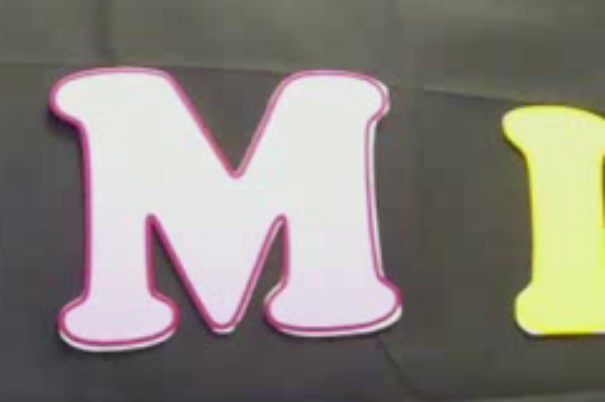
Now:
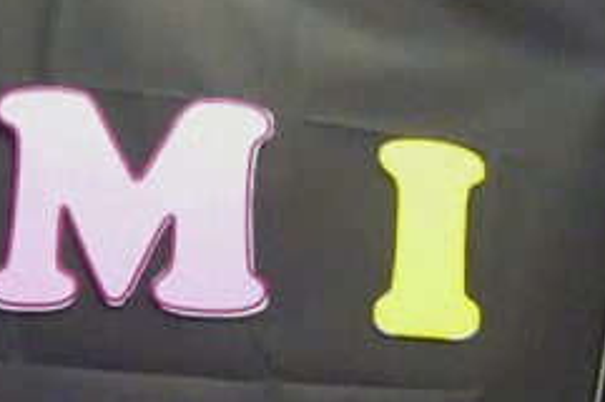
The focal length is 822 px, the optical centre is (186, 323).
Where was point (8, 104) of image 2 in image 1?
[67, 93]
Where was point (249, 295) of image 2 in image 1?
[379, 304]
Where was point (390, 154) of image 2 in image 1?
[515, 125]
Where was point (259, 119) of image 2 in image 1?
[371, 92]
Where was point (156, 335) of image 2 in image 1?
[272, 363]
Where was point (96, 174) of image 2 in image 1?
[186, 172]
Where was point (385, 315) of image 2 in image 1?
[528, 312]
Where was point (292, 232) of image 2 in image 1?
[421, 224]
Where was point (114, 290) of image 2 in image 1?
[220, 313]
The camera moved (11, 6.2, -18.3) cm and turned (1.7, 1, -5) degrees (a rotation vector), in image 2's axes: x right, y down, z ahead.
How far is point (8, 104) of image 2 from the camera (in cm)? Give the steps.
Same point in image 1: (67, 93)
Lens distortion: too large to triangulate
Depth ≈ 96.9 cm
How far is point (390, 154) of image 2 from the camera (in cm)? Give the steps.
Same point in image 1: (515, 125)
Lens distortion: too large to triangulate
Depth ≈ 106.7 cm
